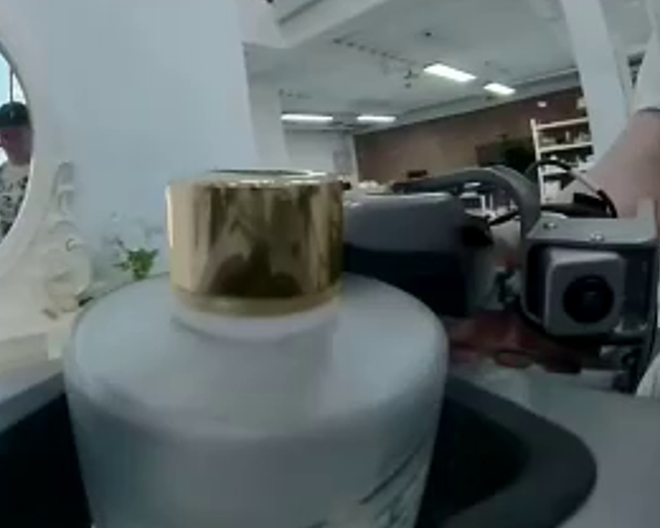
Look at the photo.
camera-to-bottle at (255, 458) distance (cm) ... 7.3
distance camera to the spot at (247, 145) (cm) ... 117.5
the spot at (194, 105) vs the spot at (308, 46) nearer ... spot at (194, 105)
the spot at (277, 440) camera distance (cm) ... 7.3
closest between the spot at (196, 36) and the spot at (138, 8) ... spot at (138, 8)
dist the spot at (194, 105) to the bottle at (255, 458) (cm) ... 111.1
the spot at (265, 44) depth estimate (cm) ... 320.4
distance the spot at (308, 46) to the spot at (138, 8) (cm) ... 301.7
